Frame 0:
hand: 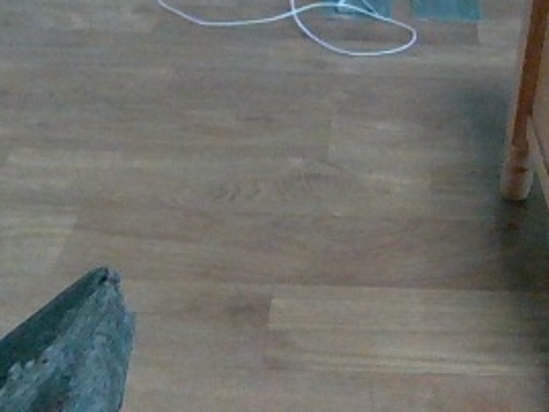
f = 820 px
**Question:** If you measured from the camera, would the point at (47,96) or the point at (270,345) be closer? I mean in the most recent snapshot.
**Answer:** point at (270,345)

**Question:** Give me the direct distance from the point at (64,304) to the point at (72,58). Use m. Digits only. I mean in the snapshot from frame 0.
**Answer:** 1.245

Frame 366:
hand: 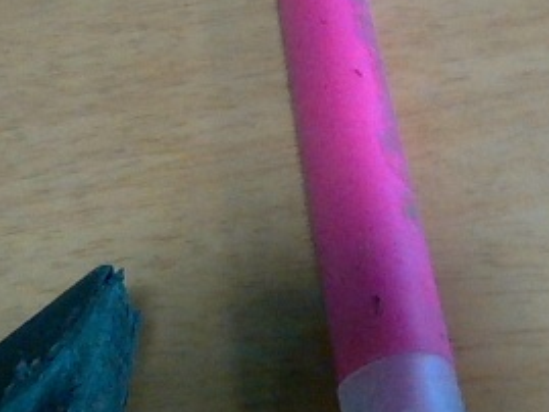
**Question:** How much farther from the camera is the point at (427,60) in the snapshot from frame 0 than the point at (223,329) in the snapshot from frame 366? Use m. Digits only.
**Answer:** 1.124

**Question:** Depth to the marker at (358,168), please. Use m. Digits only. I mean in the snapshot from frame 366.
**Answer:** 0.117

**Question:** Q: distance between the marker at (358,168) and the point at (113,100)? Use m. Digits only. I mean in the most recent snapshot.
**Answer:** 0.051

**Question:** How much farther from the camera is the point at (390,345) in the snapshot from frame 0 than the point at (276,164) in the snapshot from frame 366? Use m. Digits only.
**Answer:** 0.665

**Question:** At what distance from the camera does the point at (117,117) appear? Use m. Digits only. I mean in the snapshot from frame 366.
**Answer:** 0.144

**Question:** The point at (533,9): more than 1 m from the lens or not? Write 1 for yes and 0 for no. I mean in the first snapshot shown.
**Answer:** 0

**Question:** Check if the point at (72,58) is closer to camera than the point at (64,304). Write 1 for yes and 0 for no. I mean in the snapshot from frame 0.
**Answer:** 0

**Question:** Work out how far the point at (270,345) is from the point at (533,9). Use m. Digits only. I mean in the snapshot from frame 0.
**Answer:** 0.425

